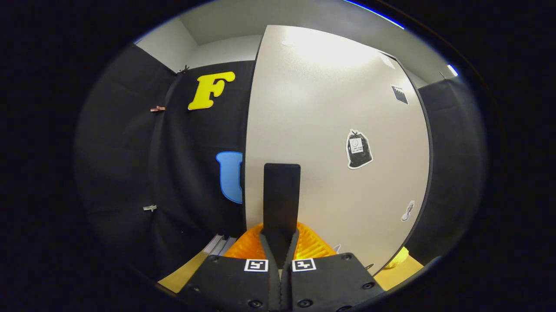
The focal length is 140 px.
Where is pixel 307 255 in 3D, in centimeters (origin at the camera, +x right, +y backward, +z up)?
(1.9, -7.3, -7.5)

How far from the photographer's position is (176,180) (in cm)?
66.5

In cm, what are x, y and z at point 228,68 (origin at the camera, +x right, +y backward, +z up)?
(-34.5, -70.9, 70.0)

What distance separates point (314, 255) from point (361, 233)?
145mm

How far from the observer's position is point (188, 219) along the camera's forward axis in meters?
0.654

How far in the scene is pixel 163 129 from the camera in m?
0.659

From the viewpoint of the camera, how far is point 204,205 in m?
0.665

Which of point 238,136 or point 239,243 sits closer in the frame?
point 239,243

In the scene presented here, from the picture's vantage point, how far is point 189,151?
674mm

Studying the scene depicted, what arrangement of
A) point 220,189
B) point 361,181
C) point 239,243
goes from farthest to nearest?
point 220,189 > point 361,181 > point 239,243

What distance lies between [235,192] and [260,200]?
0.569 meters

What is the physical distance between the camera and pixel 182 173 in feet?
2.185

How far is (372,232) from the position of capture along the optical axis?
159mm

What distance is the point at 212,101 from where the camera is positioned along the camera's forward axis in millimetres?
692

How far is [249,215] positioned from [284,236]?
5.4 centimetres

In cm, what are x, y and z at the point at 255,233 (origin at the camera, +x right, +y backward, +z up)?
(-2.2, -11.1, -7.9)

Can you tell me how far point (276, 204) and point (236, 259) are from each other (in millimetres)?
63

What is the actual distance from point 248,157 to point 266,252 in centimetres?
10.9

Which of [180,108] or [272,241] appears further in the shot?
[180,108]

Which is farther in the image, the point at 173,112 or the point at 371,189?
the point at 173,112

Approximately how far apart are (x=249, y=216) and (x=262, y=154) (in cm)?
8.3

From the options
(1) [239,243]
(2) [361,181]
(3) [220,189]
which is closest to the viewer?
(1) [239,243]

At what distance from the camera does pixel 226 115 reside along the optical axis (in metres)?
0.690
